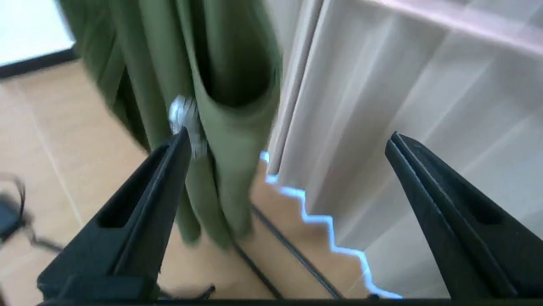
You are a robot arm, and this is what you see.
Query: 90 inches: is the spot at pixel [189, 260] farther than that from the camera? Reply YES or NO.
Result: NO
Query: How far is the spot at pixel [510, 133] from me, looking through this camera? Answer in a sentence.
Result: It's roughly 19.2 inches from the lens.
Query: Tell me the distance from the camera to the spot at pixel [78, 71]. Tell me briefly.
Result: About 60.2 inches from the camera.
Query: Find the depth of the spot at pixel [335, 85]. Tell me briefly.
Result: About 28.8 inches from the camera.
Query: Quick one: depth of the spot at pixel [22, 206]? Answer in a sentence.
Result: The spot at pixel [22, 206] sits about 42.2 inches away.
